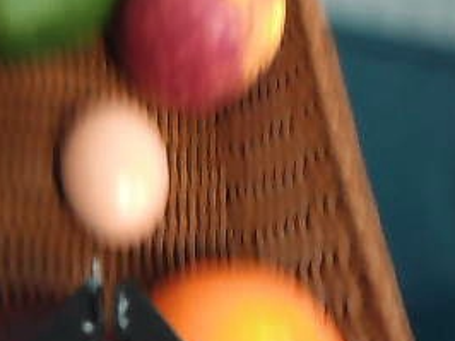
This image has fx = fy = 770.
Query: After the wrist spins the camera half a turn around its viewing axis, where would the red apple be relative to the egg located at (113, 149): right or left?
Result: left
Query: Trading the positions of the egg located at (113, 149) and the red apple, which of them, the egg located at (113, 149) or the red apple, moves to the right?
Result: the egg
Query: If a horizontal line sweeps down the photo from its top edge, which would it touch first, the egg located at (113, 149) or the red apple?
Result: the red apple
